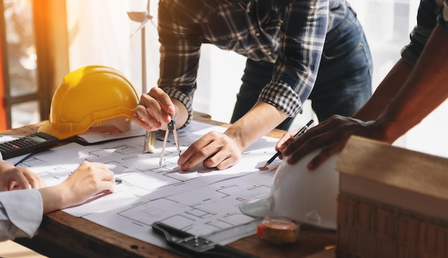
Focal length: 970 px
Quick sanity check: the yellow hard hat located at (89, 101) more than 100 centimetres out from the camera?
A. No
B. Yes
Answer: B
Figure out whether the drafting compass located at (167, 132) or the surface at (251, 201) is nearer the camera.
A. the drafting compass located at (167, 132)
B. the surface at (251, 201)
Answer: B
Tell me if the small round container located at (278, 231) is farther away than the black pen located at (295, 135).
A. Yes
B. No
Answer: B
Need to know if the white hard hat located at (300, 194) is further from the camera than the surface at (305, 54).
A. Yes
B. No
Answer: B
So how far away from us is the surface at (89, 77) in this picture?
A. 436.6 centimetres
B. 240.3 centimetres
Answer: B
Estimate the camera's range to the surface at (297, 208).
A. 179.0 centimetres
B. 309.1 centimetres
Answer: A
